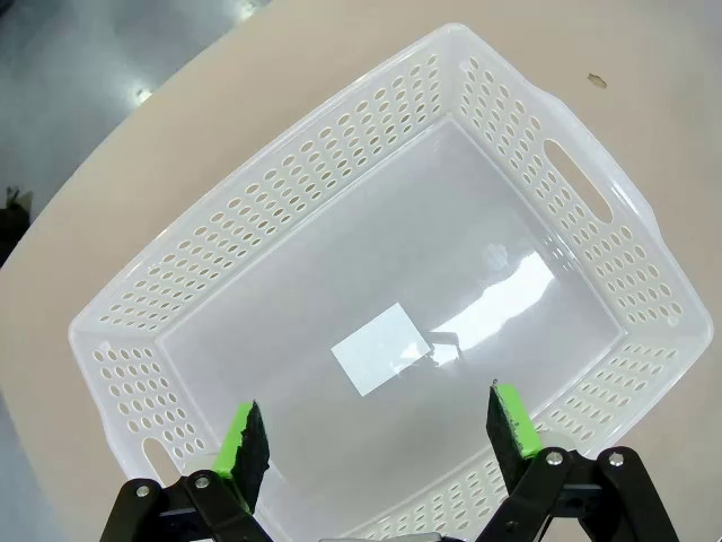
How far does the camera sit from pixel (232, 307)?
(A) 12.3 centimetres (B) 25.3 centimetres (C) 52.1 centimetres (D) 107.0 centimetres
B
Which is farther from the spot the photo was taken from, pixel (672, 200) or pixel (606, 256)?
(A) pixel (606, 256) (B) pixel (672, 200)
B
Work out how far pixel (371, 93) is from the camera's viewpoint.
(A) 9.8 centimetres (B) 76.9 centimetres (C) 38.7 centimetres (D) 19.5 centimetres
D
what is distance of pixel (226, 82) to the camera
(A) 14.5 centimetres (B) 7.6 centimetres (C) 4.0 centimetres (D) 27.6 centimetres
D
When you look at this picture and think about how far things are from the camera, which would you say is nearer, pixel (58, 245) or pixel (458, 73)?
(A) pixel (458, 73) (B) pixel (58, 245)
A
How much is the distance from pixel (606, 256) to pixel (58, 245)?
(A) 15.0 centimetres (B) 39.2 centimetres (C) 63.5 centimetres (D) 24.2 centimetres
B
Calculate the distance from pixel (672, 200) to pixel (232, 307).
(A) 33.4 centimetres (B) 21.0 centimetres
A
